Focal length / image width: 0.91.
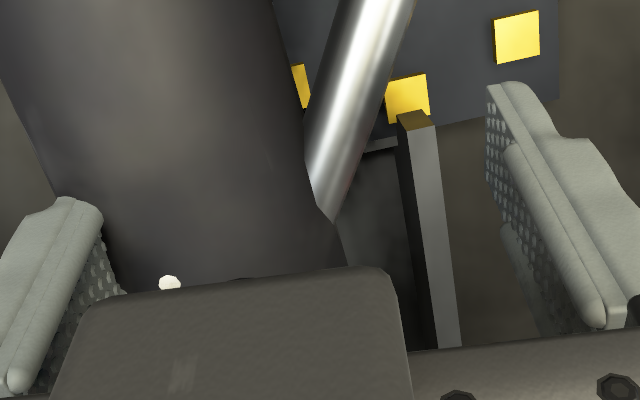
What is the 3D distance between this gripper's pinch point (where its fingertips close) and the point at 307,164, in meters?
0.011

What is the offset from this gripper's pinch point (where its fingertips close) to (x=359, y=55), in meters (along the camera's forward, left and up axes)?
(-0.023, -0.013, 0.022)

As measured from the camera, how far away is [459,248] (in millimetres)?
282

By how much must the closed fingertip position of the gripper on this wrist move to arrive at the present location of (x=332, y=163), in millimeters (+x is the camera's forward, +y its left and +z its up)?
(-13, -7, -3)

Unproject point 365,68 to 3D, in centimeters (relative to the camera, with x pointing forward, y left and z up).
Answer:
(13.5, -1.1, 3.1)

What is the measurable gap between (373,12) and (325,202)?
49mm

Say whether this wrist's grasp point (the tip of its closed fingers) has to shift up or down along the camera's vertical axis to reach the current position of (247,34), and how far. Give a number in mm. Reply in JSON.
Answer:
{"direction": "up", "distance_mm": 25}

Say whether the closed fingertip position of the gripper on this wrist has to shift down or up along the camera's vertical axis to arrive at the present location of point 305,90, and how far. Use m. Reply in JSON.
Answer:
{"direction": "up", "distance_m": 0.028}

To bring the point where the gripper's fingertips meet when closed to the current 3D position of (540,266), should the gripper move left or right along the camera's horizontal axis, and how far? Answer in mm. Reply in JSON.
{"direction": "right", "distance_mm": 48}

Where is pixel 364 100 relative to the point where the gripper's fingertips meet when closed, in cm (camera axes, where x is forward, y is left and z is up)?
(-1.9, -1.4, 1.2)

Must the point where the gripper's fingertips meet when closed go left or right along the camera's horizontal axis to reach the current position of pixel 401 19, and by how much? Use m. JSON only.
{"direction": "right", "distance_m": 0.022}

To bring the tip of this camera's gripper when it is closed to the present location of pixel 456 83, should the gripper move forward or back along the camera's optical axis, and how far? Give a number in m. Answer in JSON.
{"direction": "forward", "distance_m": 0.064}

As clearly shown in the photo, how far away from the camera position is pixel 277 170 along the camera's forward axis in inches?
5.39

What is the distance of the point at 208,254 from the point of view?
13.2cm

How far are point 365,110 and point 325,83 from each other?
1.2 cm

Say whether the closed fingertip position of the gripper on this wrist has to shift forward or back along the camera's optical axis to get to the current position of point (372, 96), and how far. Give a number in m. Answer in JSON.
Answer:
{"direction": "back", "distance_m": 0.018}

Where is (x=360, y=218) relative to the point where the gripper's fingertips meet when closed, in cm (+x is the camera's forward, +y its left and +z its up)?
(10.6, -2.2, -2.0)

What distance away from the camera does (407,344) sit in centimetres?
29.9

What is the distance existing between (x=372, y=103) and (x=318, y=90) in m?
0.014

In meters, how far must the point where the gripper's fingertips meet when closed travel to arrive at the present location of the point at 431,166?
0.069
